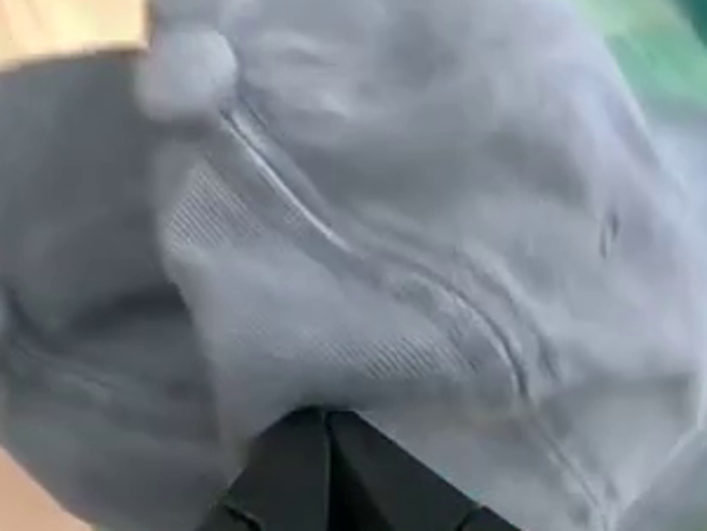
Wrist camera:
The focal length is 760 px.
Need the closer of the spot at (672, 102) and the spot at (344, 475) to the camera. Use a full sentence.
Comparing the spot at (672, 102) and the spot at (344, 475), the smaller distance from the camera belongs to the spot at (344, 475).
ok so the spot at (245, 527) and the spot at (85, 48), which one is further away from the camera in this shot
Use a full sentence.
Between the spot at (245, 527) and the spot at (85, 48), the one lying at greater depth is the spot at (85, 48).
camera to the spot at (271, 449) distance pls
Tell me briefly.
The spot at (271, 449) is at a depth of 0.089 meters.
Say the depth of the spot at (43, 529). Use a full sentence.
From where the picture was taken, the spot at (43, 529) is about 0.234 meters away.
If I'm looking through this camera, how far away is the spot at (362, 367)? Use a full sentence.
In this image, the depth of the spot at (362, 367) is roughly 0.107 meters.
